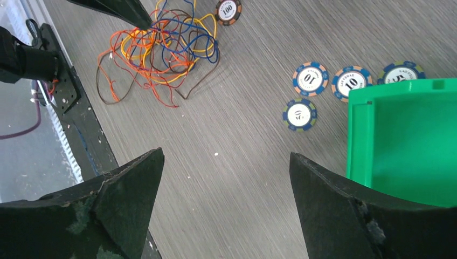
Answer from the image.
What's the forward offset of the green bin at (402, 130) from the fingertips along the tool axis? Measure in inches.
2.7

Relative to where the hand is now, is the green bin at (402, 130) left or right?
right

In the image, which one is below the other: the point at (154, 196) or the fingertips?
the point at (154, 196)

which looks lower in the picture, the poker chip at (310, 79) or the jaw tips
the jaw tips

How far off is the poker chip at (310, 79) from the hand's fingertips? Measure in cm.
17.6

